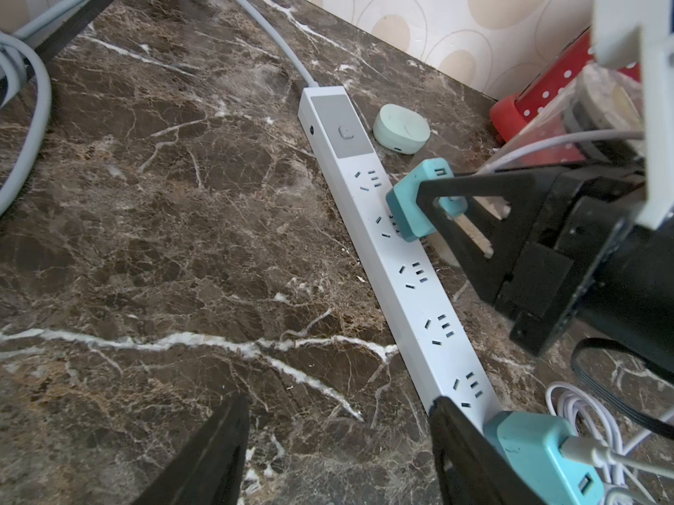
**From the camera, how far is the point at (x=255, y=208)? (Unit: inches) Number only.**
9.2

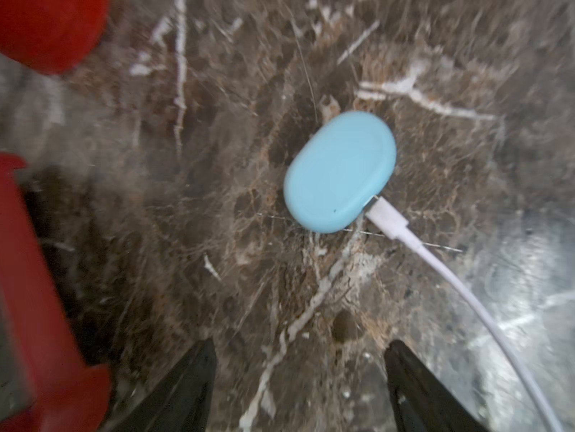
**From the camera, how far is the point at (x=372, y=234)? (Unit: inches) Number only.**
5.0

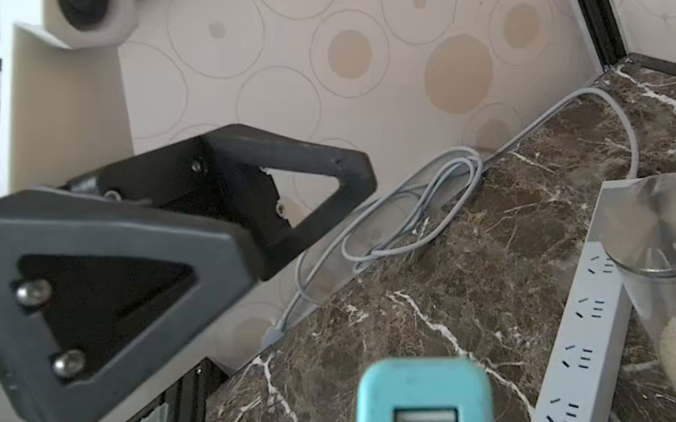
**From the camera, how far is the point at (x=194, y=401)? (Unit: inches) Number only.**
27.9

